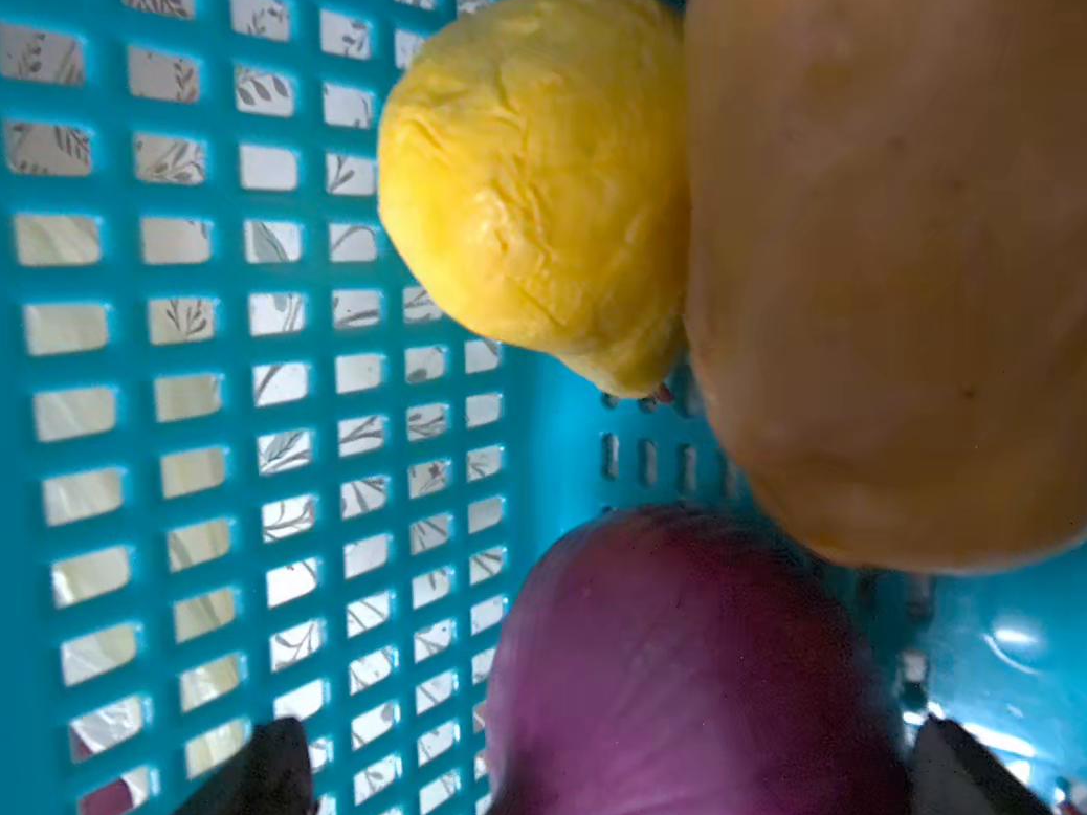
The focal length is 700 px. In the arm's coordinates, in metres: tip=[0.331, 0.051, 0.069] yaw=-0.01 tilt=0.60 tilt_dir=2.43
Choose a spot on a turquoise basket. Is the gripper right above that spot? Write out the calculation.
Turquoise basket: at (208, 492)
Going straight down, the gripper lands at: (609, 759)
Error right in the image: about -0.059 m
Error up in the image: about 0.030 m
Image right, in the arm's axes = (cos(yaw), sin(yaw)) = (cos(-0.01), sin(-0.01)) = (1.000, -0.010)
Image up, in the arm's axes = (-sin(yaw), cos(yaw)) = (0.010, 1.000)
Move = error right * image right + error up * image up = -0.059 * (1.000, -0.010) + 0.030 * (0.010, 1.000) = (-0.059, 0.031) m
Goal = tip + move = (0.331, 0.051) + (-0.059, 0.031) = (0.272, 0.082) m
Length of the move = sqrt((-0.059)^2 + 0.031^2) = 0.067 m
Lined up (within 0.02 m)? 0.067 >= 0.02, so no
